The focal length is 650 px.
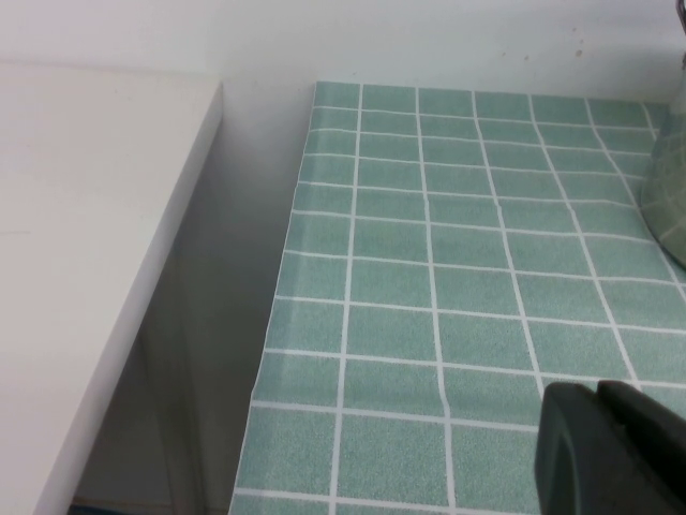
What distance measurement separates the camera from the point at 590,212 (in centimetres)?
43.7

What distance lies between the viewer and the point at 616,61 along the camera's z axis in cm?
55.4

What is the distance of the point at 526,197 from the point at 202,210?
34.5 centimetres

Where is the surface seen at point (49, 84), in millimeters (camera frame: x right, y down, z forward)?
(-240, -152, 542)

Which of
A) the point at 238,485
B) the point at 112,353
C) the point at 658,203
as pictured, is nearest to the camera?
the point at 238,485

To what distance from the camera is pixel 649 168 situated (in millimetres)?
448

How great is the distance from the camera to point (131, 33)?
1.804 ft

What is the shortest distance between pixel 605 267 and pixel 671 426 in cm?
32.1

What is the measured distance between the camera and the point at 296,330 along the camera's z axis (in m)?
0.339

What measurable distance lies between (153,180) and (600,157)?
33.1 centimetres

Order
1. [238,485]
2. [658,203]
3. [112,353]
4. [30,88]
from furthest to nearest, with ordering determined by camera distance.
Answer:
[30,88]
[658,203]
[112,353]
[238,485]

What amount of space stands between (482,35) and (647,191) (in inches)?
7.87

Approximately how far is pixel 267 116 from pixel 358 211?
212 mm

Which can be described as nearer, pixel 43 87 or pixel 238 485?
pixel 238 485

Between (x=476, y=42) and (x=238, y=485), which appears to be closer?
(x=238, y=485)

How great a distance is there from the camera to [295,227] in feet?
1.346

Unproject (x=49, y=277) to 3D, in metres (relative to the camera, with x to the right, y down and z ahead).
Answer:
(-0.160, 0.006, 0.361)

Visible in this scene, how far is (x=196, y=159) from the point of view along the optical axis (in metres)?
0.493

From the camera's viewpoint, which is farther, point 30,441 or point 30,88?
point 30,88

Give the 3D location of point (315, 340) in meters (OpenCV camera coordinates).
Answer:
(-0.012, 0.038, 0.334)

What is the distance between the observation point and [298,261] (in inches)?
15.14

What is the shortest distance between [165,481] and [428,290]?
615 mm

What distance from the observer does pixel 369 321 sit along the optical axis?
13.68 inches
